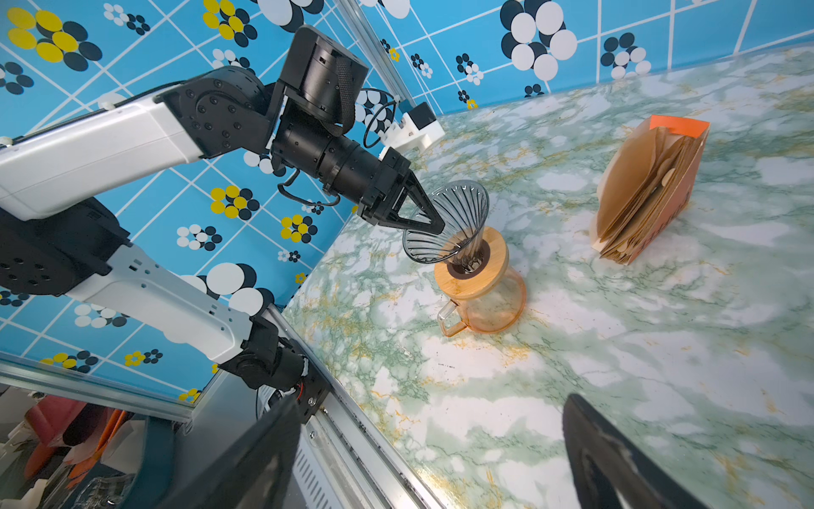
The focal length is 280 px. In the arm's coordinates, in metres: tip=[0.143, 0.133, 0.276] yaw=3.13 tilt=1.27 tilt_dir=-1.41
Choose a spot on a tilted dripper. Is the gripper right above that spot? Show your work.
Tilted dripper: at (458, 211)
Spot straight below the gripper: (567, 487)
Gap right in the image ≈ -0.023 m
Gap up in the image ≈ 0.240 m
Image right, in the arm's axes = (cos(yaw), sin(yaw)) = (cos(3.13), sin(3.13)) = (-1.000, 0.012)
Image up, in the arm's axes = (-sin(yaw), cos(yaw)) = (-0.012, -1.000)
Move = gap right · image right + gap up · image up = -0.023 · (-1.000, 0.012) + 0.240 · (-0.012, -1.000) = (0.020, -0.240) m
Goal = tip + move = (0.143, 0.133) + (0.020, -0.240) = (0.163, -0.107) m
Distance to move = √(0.020² + (-0.240)²) = 0.241 m
Lined up (within 0.02 m)? 0.241 ≥ 0.02, so no
